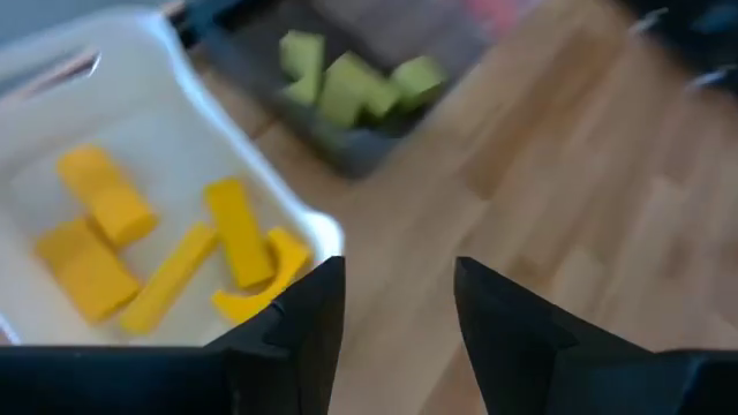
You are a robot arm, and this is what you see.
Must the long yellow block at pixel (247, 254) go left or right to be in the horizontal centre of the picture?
right
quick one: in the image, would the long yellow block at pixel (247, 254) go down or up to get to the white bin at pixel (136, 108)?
up
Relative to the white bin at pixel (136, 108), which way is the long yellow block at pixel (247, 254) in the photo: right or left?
right
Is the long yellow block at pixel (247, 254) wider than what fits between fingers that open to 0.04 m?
No
